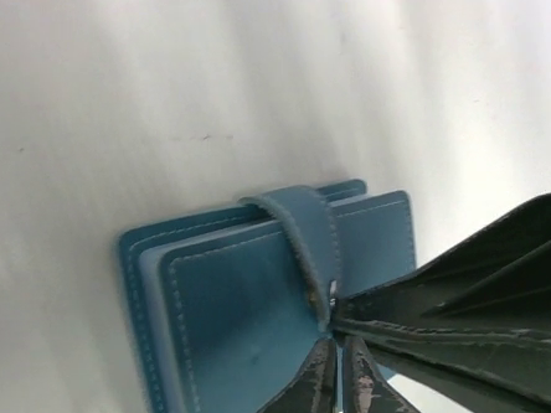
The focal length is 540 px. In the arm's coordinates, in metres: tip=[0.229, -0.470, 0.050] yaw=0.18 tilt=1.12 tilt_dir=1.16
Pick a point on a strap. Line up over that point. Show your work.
Strap: pixel (299, 206)
Spot straight below the gripper: (339, 348)
Error right in the picture ≈ 0.002 m
Error up in the picture ≈ 0.040 m
Picture right, in the arm's axes = (cos(yaw), sin(yaw)) = (cos(0.18), sin(0.18)) = (0.984, 0.179)
Picture up, in the arm's axes = (-sin(yaw), cos(yaw)) = (-0.179, 0.984)
Move = error right × picture right + error up × picture up = 0.002 × (0.984, 0.179) + 0.040 × (-0.179, 0.984) = (-0.005, 0.040) m
Target = tip + move = (0.229, -0.470) + (-0.005, 0.040) = (0.224, -0.430) m
Distance to move = √((-0.005)² + 0.040²) = 0.040 m
Lined up already (within 0.02 m)? 0.040 ≥ 0.02, so no
